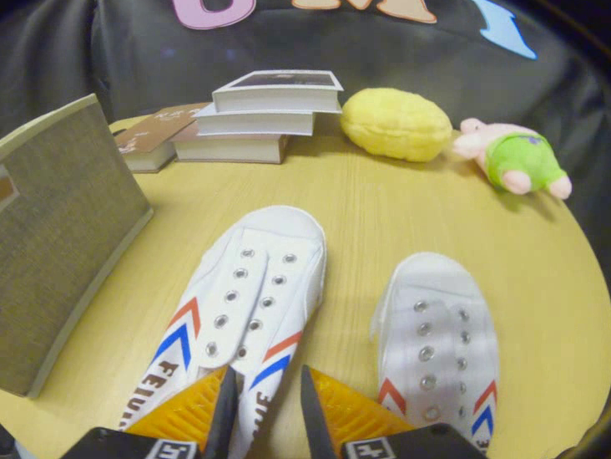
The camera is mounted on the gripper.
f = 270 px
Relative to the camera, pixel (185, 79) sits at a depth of 26.5 in.
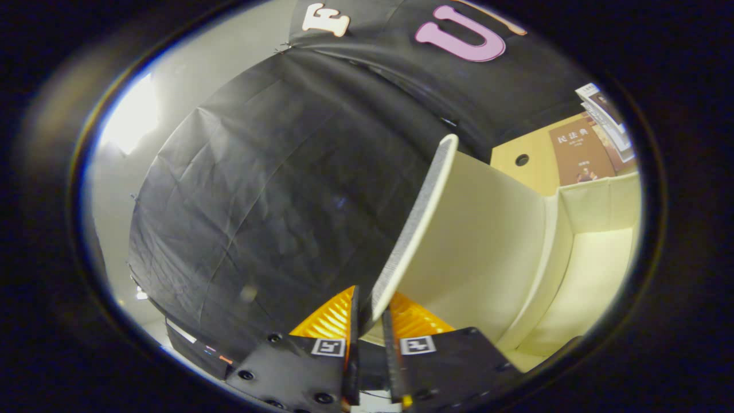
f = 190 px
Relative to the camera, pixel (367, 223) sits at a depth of 24.0 in.
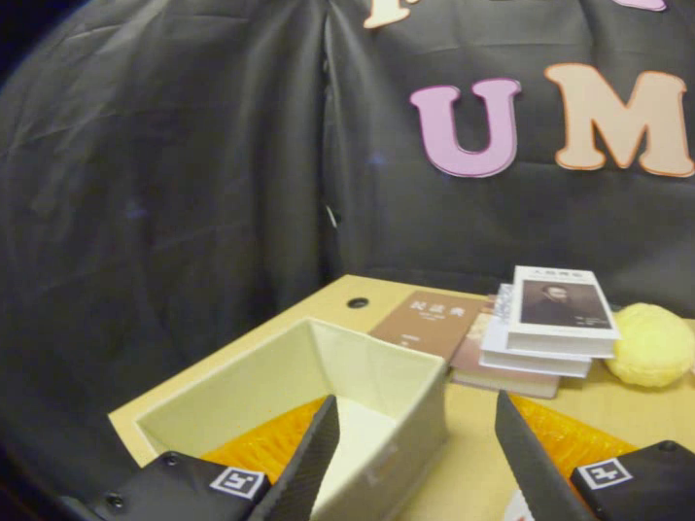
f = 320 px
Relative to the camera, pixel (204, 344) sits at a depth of 31.8 in.
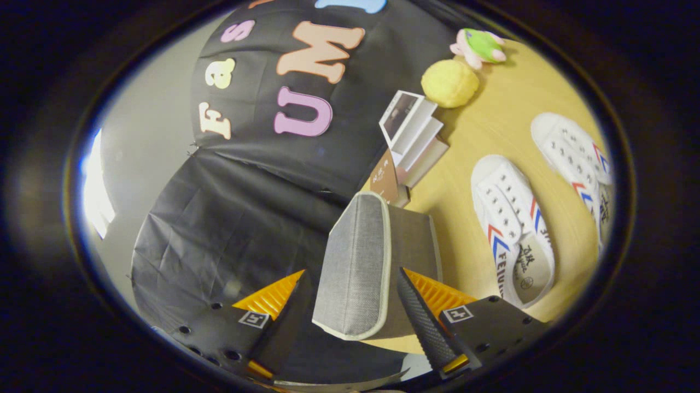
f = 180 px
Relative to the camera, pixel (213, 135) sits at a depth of 33.9 in.
